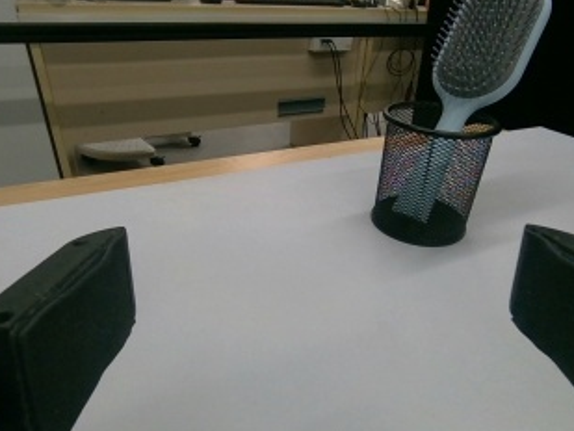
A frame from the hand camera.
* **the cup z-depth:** 12.0 in
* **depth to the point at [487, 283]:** 11.6 in
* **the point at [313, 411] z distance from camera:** 7.8 in
